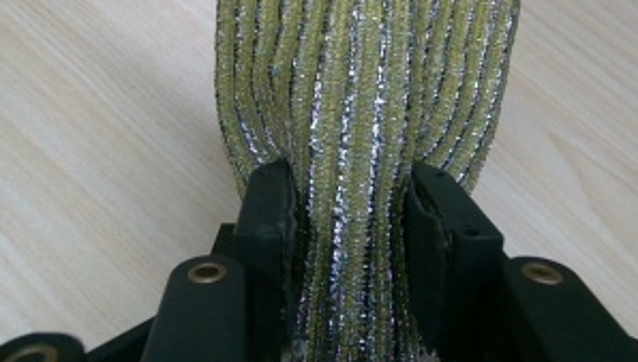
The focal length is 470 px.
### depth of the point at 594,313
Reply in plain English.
The z-distance from the camera to the point at 594,313 is 0.063 m.

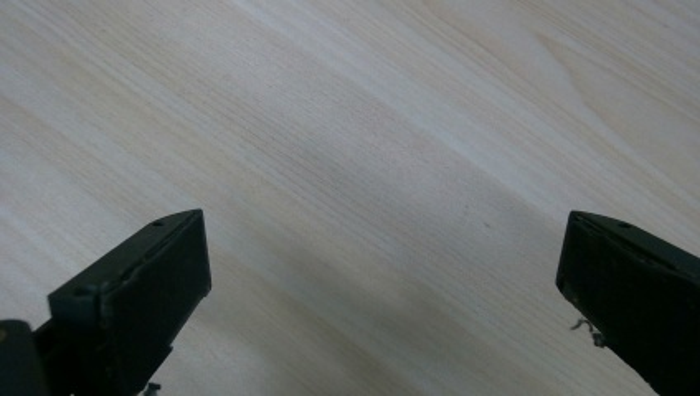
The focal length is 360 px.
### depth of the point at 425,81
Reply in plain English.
The z-distance from the camera to the point at 425,81 is 0.149 m.

